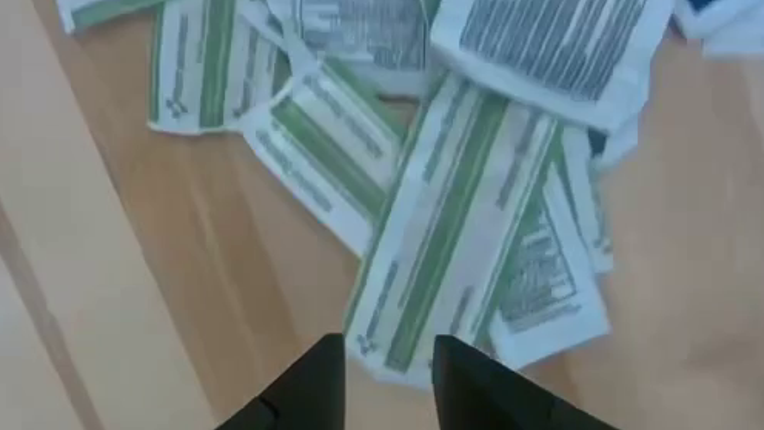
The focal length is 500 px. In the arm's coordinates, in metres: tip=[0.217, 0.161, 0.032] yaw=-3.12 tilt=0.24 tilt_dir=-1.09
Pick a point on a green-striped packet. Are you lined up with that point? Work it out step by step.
Green-striped packet: at (422, 296)
Going straight down, the gripper lands at: (392, 312)
Error right in the picture ~ 0.008 m
Error up in the picture ~ 0.005 m
Picture right, in the arm's axes = (cos(yaw), sin(yaw)) = (cos(-3.12), sin(-3.12)) = (-1.000, -0.022)
Picture up, in the arm's axes = (-sin(yaw), cos(yaw)) = (0.022, -1.000)
Move = error right * picture right + error up * picture up = 0.008 * (-1.000, -0.022) + 0.005 * (0.022, -1.000) = (-0.008, -0.005) m
New position = tip + move = (0.217, 0.161) + (-0.008, -0.005) = (0.209, 0.156) m
Length of the move = sqrt((-0.008)**2 + (-0.005)**2) = 0.009 m
Lined up (within 0.02 m)? 0.009 < 0.02, so yes
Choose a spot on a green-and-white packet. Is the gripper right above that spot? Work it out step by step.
Green-and-white packet: at (549, 319)
Going straight down, the gripper lands at: (392, 312)
Error right in the picture ~ 0.044 m
Error up in the picture ~ -0.001 m
Picture right, in the arm's axes = (cos(yaw), sin(yaw)) = (cos(-3.12), sin(-3.12)) = (-1.000, -0.022)
Picture up, in the arm's axes = (-sin(yaw), cos(yaw)) = (0.022, -1.000)
Move = error right * picture right + error up * picture up = 0.044 * (-1.000, -0.022) + (-0.001) * (0.022, -1.000) = (-0.044, 0.000) m
New position = tip + move = (0.217, 0.161) + (-0.044, 0.000) = (0.173, 0.161) m
Length of the move = sqrt((-0.044)**2 + 0.000**2) = 0.044 m
Lined up (within 0.02 m)? 0.044 >= 0.02, so no
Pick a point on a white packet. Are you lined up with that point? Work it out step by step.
White packet: at (555, 45)
Going straight down, the gripper lands at: (392, 312)
Error right in the picture ~ 0.039 m
Error up in the picture ~ 0.071 m
Picture right, in the arm's axes = (cos(yaw), sin(yaw)) = (cos(-3.12), sin(-3.12)) = (-1.000, -0.022)
Picture up, in the arm's axes = (-sin(yaw), cos(yaw)) = (0.022, -1.000)
Move = error right * picture right + error up * picture up = 0.039 * (-1.000, -0.022) + 0.071 * (0.022, -1.000) = (-0.037, -0.072) m
New position = tip + move = (0.217, 0.161) + (-0.037, -0.072) = (0.180, 0.089) m
Length of the move = sqrt((-0.037)**2 + (-0.072)**2) = 0.081 m
Lined up (within 0.02 m)? 0.081 >= 0.02, so no
